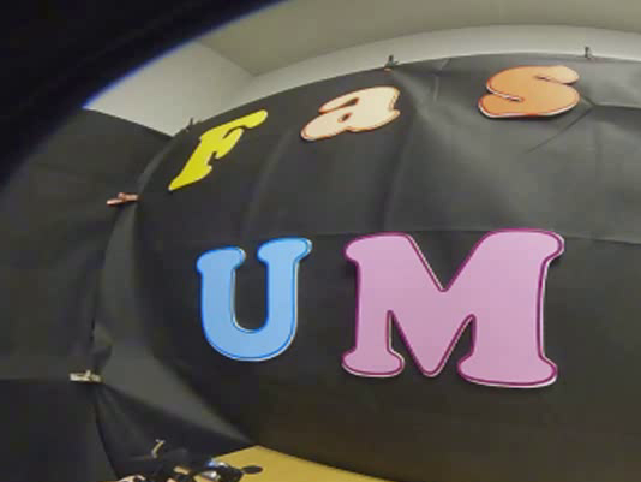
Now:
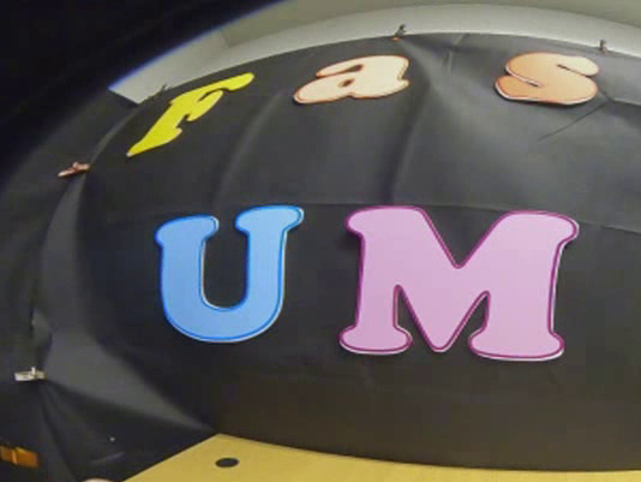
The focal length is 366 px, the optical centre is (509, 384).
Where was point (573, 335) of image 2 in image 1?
[567, 360]
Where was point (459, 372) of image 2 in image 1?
[452, 397]
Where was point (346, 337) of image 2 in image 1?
[347, 359]
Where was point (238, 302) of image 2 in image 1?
[261, 325]
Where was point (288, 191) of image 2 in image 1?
[299, 224]
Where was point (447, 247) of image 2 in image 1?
[432, 270]
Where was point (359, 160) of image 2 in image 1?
[356, 191]
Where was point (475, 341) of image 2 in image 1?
[464, 366]
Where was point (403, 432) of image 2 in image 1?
[403, 455]
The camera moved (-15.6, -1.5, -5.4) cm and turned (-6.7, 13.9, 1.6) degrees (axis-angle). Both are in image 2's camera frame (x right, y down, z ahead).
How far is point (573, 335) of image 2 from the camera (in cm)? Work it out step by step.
Same point in image 1: (567, 360)
Lens distortion: too large to triangulate
Estimated depth ~ 61.6 cm
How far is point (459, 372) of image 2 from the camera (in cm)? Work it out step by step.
Same point in image 1: (452, 397)
Lens distortion: small
Without the rotation = (452, 397) rotated by (6.7, -13.9, -1.6) degrees = (355, 356)
Parallax in x = 355 - 459 = -104 px
Pixels from centre = 355 - 509 = -154 px
Depth = (focal length * move right - pixels from centre * move ahead) / parallax = (366 * (-15.6) - (-154) * (-5.4)) / (-104) = (-5709.6 - 831.6) / (-104) = -6541.2 / (-104) = 62.9 cm
